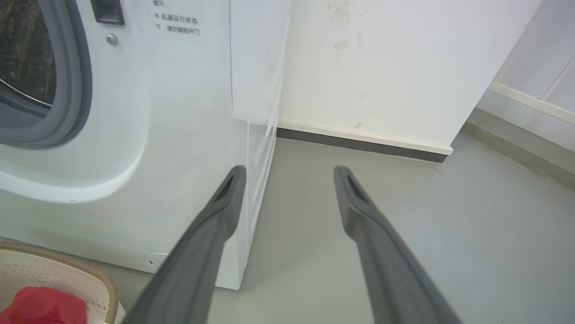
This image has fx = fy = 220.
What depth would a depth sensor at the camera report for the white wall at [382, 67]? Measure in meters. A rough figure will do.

0.70 m

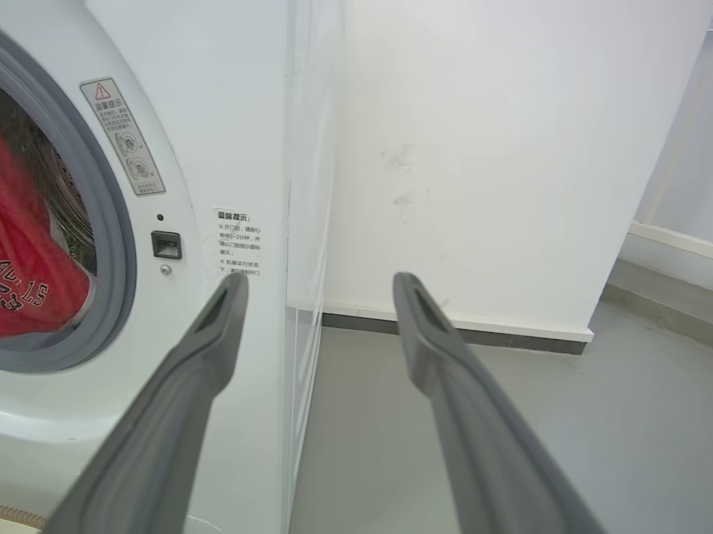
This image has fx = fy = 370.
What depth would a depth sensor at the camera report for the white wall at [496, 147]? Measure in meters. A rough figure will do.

0.80 m

